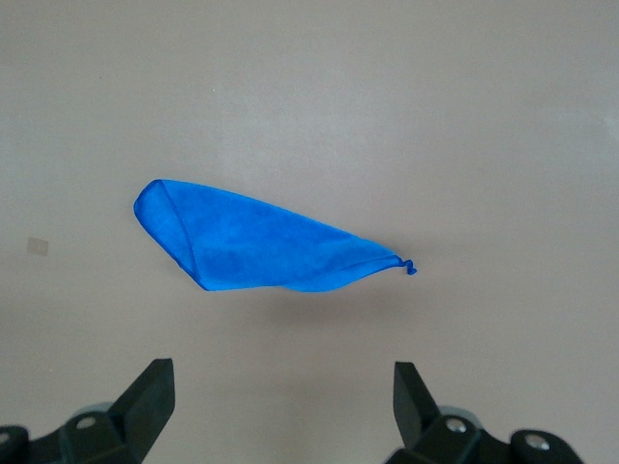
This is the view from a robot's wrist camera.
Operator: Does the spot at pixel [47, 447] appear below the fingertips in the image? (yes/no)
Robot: Yes.
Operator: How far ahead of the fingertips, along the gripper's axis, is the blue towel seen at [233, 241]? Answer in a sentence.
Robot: Counting only the direction the gripper points, the blue towel seen at [233, 241] is ahead of the jaw tips by 0.376 m.
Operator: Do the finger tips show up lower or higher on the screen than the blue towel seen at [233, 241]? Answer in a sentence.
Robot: The finger tips are lower in the frame.
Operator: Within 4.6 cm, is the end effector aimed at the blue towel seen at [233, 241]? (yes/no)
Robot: no
